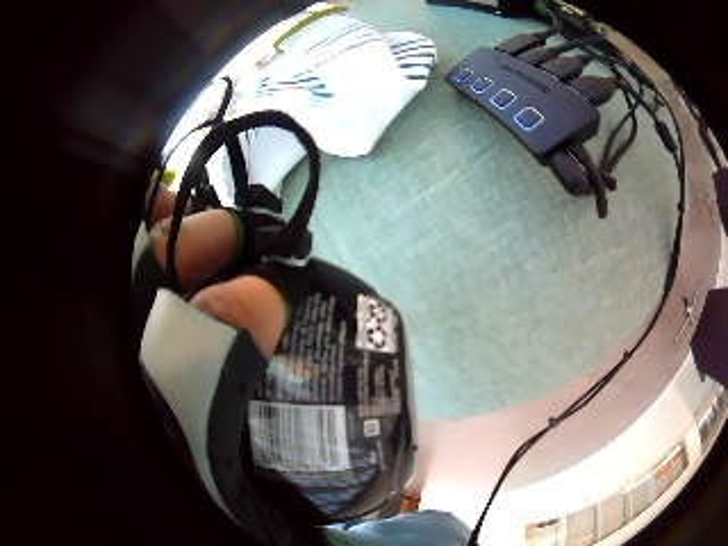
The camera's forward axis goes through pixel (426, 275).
**Let me know the depth of pixel (428,185). Report lengths in centimetres.**
11.5 cm.

**how far away is pixel (431,285) from the camera in this shot
Report lengths in centimetres.**
13.6 cm.

**Distance of pixel (412,210) from the lens? Report lengths in centimetres.**
12.4 cm.

**How far away does pixel (581,244) sit from the point where this was shot? Report lengths in centimetres.**
9.0 cm.

**Estimate the true distance between pixel (515,399) and pixel (431,285). Report lengths in centimetres.**
13.9 cm.

**What's the z-distance of pixel (524,367) from the camera? Report lengths in centimetres.**
12.8 cm.

**How much distance separates the camera from pixel (476,174)? Report lengths in centimetres.**
10.2 cm.

